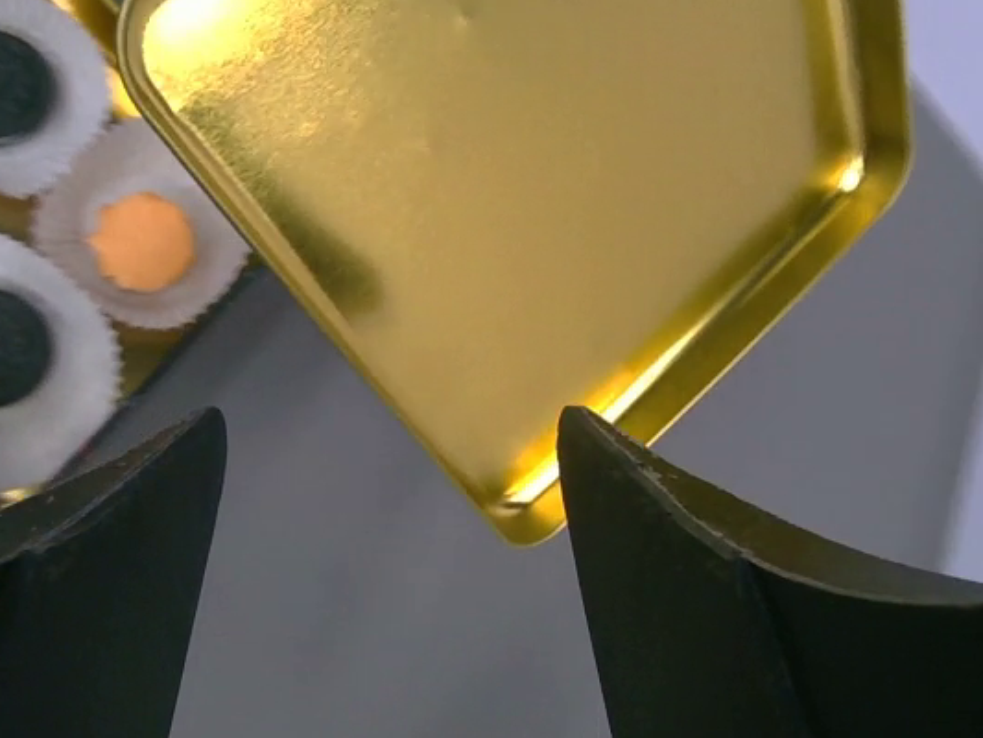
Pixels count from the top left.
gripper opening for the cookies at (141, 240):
1.5 in
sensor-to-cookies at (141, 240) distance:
11.8 in
